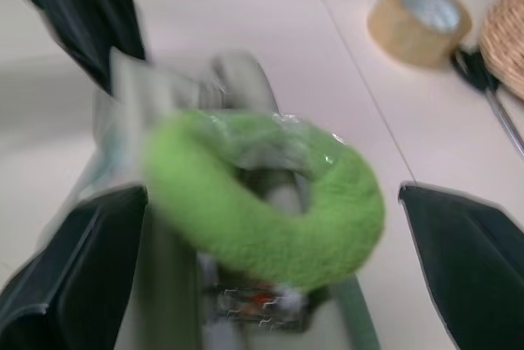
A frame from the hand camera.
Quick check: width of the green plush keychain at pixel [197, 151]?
I'd say 6.6 centimeters.
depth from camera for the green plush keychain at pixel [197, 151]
I'd say 9.5 centimeters.
